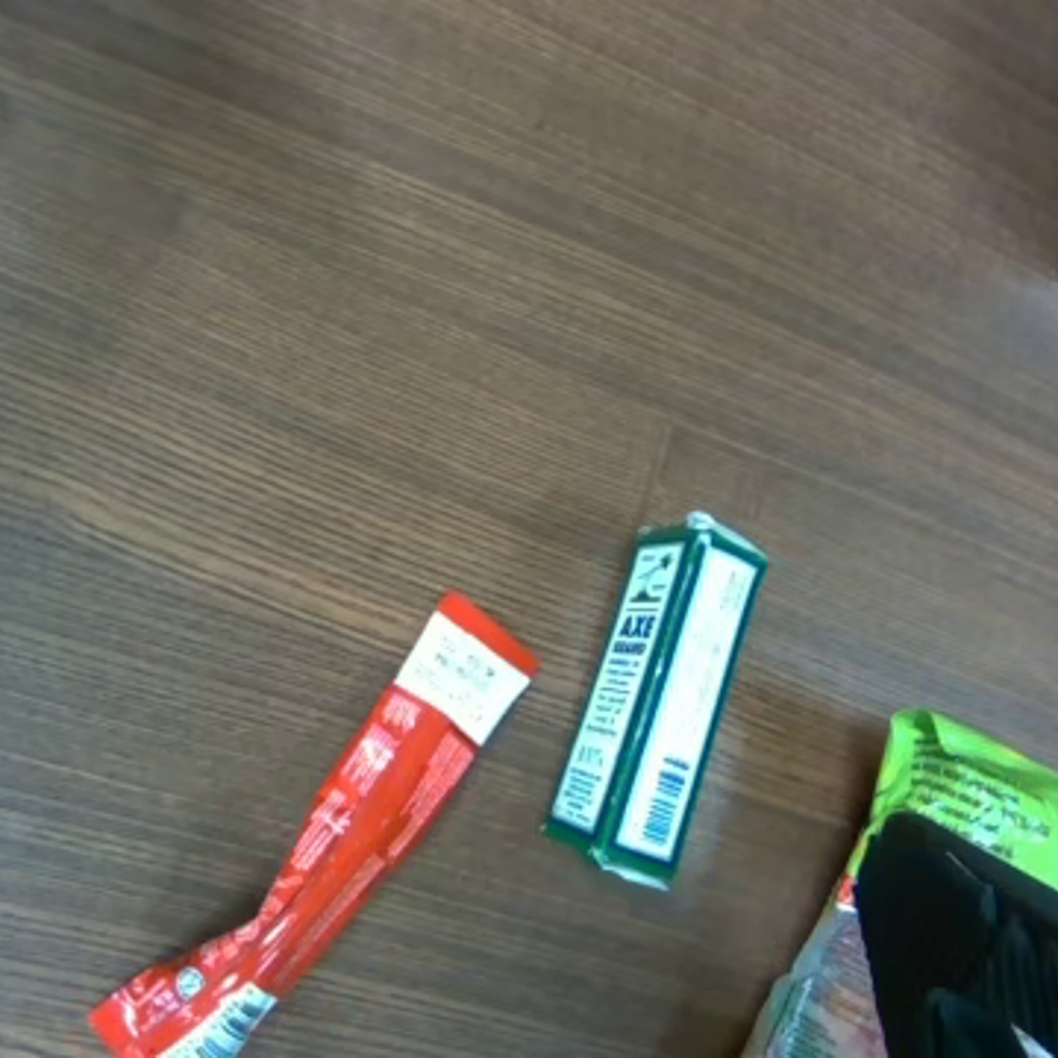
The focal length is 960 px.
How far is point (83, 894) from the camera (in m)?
0.243
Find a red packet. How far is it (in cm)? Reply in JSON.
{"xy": [186, 1012], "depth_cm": 23.8}
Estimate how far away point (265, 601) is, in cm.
26.4
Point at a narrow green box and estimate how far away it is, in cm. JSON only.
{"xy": [689, 598], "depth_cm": 26.3}
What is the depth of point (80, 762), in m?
0.246
